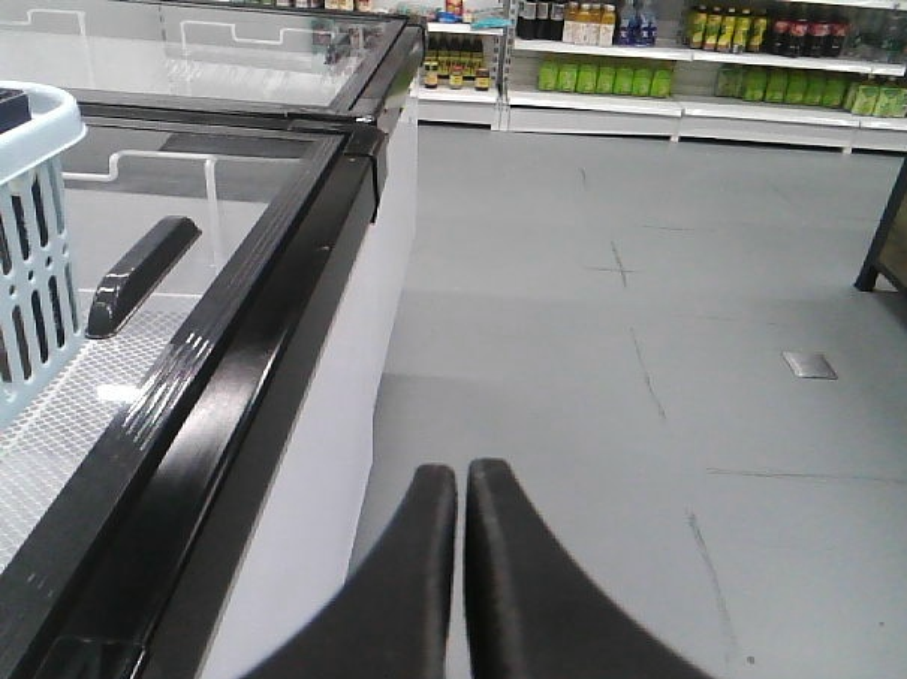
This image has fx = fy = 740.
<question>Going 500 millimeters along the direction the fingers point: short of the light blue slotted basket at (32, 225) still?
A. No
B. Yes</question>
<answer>A. No</answer>
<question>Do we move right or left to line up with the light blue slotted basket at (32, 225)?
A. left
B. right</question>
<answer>A. left</answer>
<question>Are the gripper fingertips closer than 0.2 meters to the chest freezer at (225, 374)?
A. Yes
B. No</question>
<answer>B. No</answer>
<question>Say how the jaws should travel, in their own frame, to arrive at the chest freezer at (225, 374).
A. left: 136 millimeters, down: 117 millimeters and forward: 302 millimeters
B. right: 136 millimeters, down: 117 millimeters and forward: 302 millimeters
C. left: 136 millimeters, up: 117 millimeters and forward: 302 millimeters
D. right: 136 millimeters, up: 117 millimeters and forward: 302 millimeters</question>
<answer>A. left: 136 millimeters, down: 117 millimeters and forward: 302 millimeters</answer>
